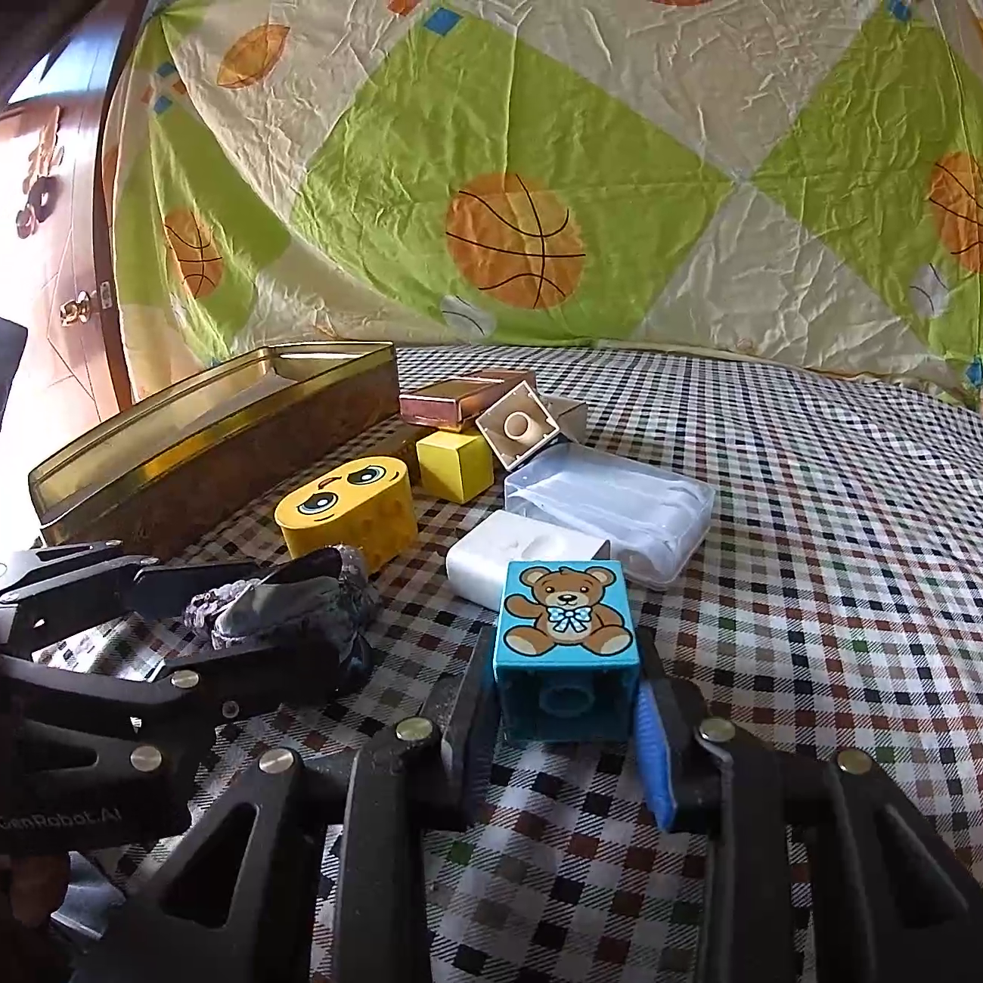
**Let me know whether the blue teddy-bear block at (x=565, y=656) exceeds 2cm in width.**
yes

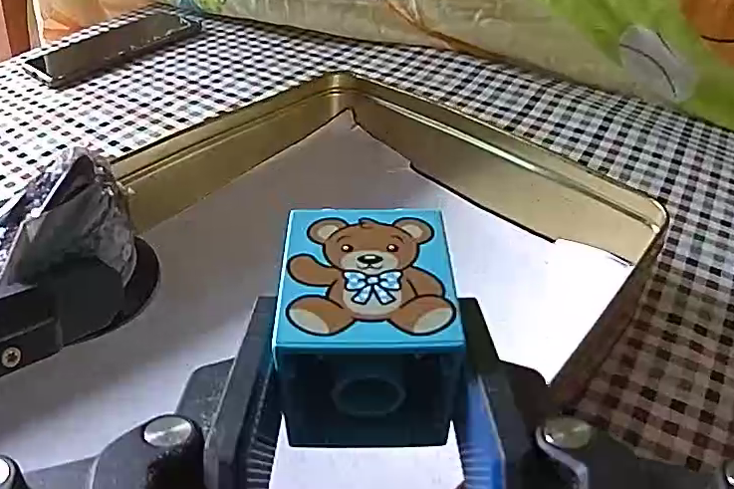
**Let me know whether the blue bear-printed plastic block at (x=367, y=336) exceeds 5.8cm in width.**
no

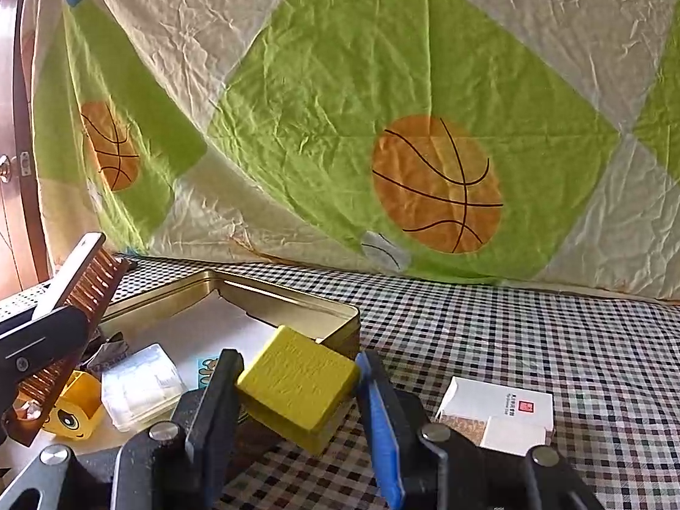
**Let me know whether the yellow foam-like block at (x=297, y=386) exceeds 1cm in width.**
yes

